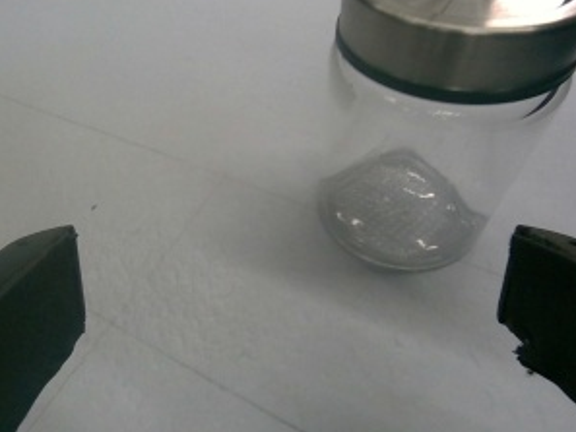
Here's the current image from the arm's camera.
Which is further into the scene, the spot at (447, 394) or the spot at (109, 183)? spot at (109, 183)
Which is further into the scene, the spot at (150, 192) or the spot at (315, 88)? spot at (315, 88)
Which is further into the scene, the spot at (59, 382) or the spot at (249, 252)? spot at (249, 252)
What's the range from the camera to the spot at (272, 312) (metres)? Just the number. 0.174
